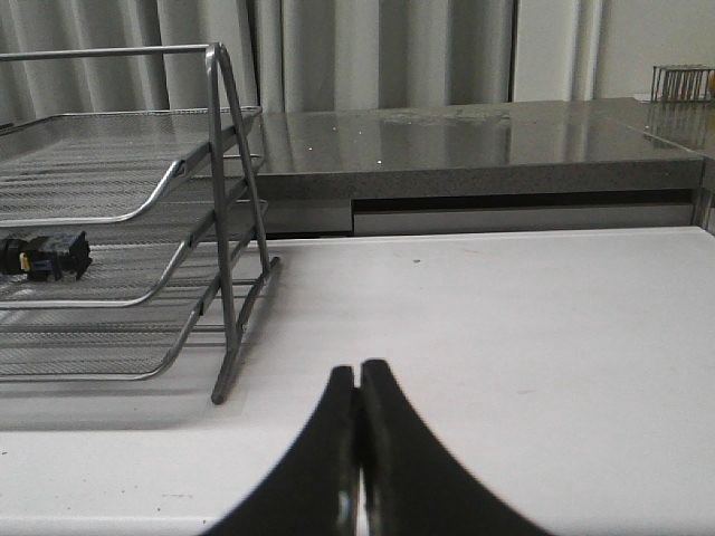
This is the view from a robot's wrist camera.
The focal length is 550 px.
Operator: Is pixel 473,214 nearer than 2000 mm to the camera or not?
1: No
2: Yes
Robot: 2
Operator: How far into the scene is pixel 304,410, counting from the camera?
1: 427 mm
2: 301 mm
3: 865 mm
4: 608 mm
Robot: 1
Operator: Of pixel 381,484 and pixel 399,49, is the latter farther from the camera?
1: Yes
2: No
Robot: 1
Operator: distance pixel 465,207 and pixel 473,214
Give it in millimeters.
Robot: 16 mm
